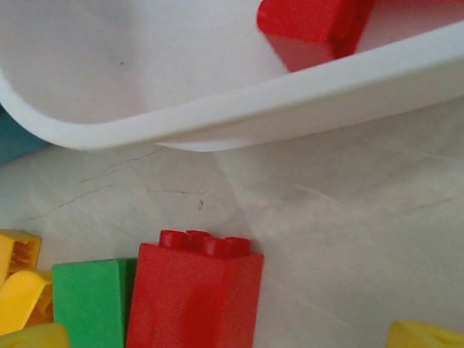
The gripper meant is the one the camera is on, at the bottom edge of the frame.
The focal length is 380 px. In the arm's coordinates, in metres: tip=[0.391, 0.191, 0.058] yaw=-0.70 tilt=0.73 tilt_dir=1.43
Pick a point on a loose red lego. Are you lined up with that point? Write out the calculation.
Loose red lego: at (196, 310)
Where the gripper would land, going straight down: (281, 315)
Offset right in the image ≈ -0.016 m
Offset up in the image ≈ 0.005 m
Image right, in the arm's axes = (cos(yaw), sin(yaw)) = (cos(-0.70), sin(-0.70)) = (0.765, -0.644)
Image up, in the arm's axes = (-sin(yaw), cos(yaw)) = (0.644, 0.765)
Move = offset right · image right + offset up · image up = -0.016 · (0.765, -0.644) + 0.005 · (0.644, 0.765) = (-0.009, 0.014) m
Goal = tip + move = (0.391, 0.191) + (-0.009, 0.014) = (0.382, 0.205) m
Distance to move = √((-0.009)² + 0.014²) = 0.017 m
Lined up (within 0.02 m)? 0.017 < 0.02, so yes
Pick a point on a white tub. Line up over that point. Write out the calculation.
White tub: at (109, 69)
Where the gripper would land, going straight down: (281, 315)
Offset right in the image ≈ -0.055 m
Offset up in the image ≈ 0.091 m
Image right, in the arm's axes = (cos(yaw), sin(yaw)) = (cos(-0.70), sin(-0.70)) = (0.765, -0.644)
Image up, in the arm's axes = (-sin(yaw), cos(yaw)) = (0.644, 0.765)
Move = offset right · image right + offset up · image up = -0.055 · (0.765, -0.644) + 0.091 · (0.644, 0.765) = (0.017, 0.105) m
Goal = tip + move = (0.391, 0.191) + (0.017, 0.105) = (0.408, 0.296) m
Distance to move = √(0.017² + 0.105²) = 0.106 m
Lined up before moving (within 0.02 m)? 0.106 ≥ 0.02, so no
